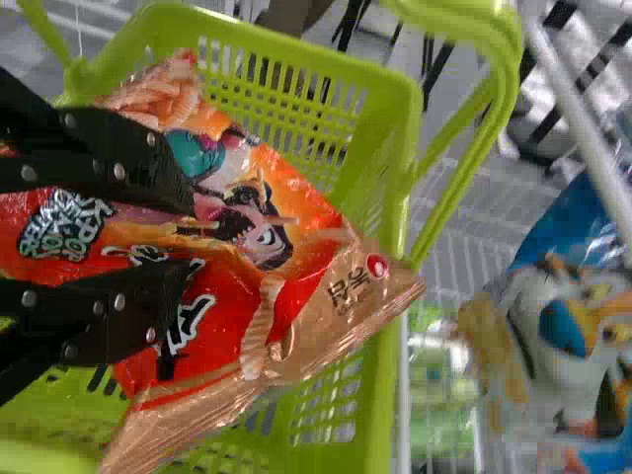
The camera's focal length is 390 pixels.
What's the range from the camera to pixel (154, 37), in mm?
319

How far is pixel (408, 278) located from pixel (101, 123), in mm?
151

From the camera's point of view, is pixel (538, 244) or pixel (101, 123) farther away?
pixel (538, 244)

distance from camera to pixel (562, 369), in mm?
330

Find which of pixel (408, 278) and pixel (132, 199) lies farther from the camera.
pixel (408, 278)

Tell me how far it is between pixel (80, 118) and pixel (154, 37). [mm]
251

